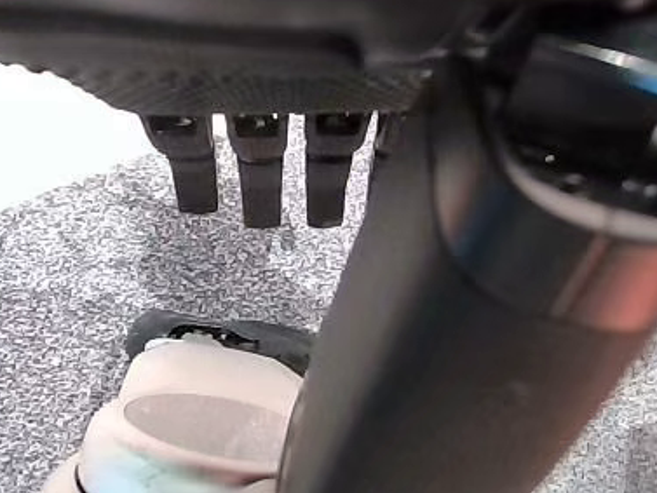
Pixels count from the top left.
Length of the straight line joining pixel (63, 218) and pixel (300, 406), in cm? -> 41.1
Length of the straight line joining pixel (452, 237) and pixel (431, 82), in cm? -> 1.9
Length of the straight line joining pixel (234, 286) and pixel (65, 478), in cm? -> 30.7
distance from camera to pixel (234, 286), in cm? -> 47.4
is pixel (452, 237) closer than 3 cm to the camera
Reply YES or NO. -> NO
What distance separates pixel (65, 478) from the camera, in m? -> 0.170
